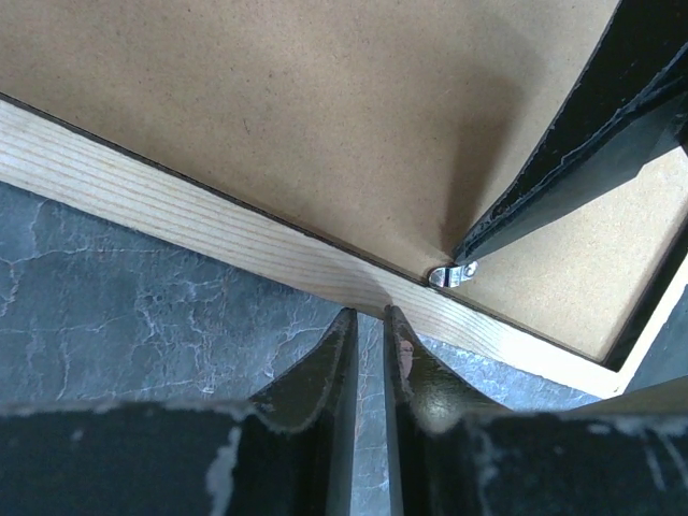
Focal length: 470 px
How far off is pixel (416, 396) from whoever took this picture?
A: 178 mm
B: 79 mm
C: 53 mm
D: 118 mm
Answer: B
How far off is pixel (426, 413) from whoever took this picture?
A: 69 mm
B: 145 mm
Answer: A
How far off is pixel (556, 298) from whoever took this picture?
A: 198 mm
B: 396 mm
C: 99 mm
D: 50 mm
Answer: A
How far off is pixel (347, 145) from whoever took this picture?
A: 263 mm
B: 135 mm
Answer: B
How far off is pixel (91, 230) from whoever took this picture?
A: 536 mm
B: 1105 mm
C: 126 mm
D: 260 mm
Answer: C
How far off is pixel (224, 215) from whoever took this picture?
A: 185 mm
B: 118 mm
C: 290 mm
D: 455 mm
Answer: B
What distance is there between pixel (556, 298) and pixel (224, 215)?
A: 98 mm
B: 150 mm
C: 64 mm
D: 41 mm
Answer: B
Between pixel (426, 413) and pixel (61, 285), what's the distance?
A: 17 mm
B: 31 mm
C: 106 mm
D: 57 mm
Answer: C
